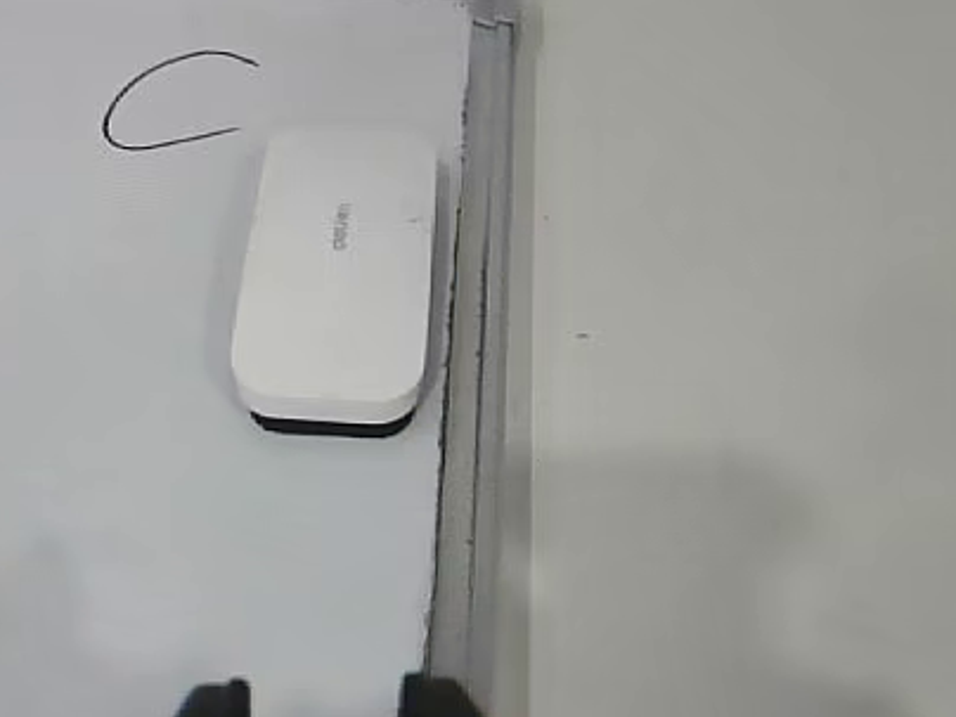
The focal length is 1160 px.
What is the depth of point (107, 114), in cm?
47.6
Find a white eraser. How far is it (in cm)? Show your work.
Position in the image: (334, 301)
Opposite edges: (244, 275), (430, 286)
Span in the image = √((430 - 244)² + (286 - 275)²) = 186 px
True span ≈ 6.3 cm
Distance = focal length · true span / span in the image = 1160 · 6.3 / 186 = 39.3 cm
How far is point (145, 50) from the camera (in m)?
0.499
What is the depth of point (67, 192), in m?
0.449
